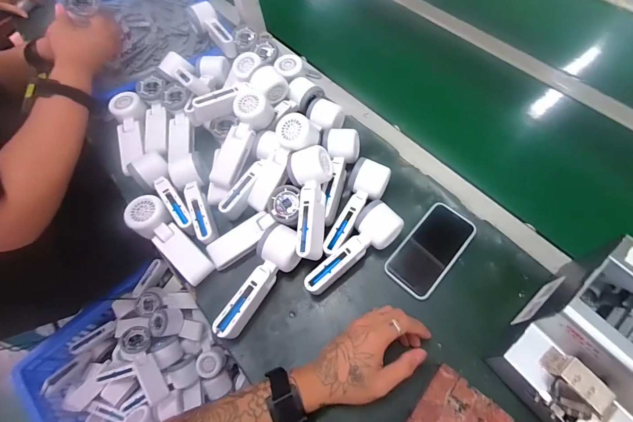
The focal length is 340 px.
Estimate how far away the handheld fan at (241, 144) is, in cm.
57.3
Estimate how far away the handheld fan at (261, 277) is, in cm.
47.6
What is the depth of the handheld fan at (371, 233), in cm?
49.0
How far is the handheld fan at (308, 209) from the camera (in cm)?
49.6
